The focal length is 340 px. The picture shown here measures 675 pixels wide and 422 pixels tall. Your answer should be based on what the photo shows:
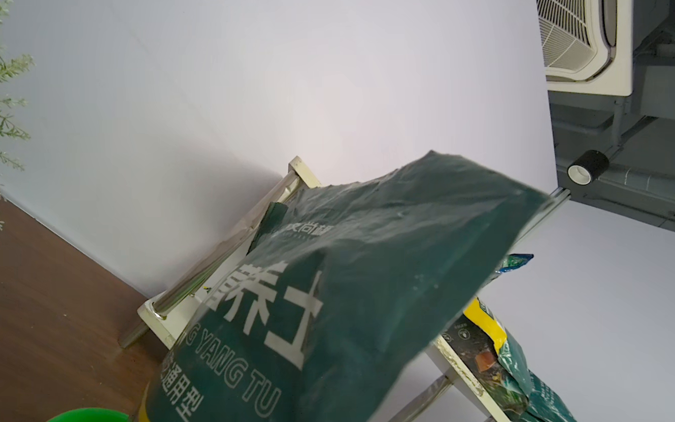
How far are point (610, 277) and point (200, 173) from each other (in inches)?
37.22

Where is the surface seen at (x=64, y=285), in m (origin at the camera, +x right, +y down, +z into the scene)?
(-0.364, 0.091, 0.404)

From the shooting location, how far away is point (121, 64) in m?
0.483

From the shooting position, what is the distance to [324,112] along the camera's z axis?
66.1 cm

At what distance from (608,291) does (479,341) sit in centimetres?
53.9

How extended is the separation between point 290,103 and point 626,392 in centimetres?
83.8

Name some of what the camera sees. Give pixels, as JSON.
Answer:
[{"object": "bag", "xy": [330, 305]}]

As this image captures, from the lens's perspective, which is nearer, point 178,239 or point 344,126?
point 178,239

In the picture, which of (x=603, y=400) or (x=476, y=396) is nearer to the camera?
(x=476, y=396)

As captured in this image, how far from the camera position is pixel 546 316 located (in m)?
0.889

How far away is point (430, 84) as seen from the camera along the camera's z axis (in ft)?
2.473

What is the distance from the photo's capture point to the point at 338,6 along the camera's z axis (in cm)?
61.3

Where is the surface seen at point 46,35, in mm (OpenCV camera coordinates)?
(-386, -218, 434)

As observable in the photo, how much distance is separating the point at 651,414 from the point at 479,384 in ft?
1.437

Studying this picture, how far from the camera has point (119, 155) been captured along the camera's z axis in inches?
20.19

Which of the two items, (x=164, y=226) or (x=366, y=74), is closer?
(x=164, y=226)

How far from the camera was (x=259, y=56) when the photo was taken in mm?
574

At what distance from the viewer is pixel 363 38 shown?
0.654m
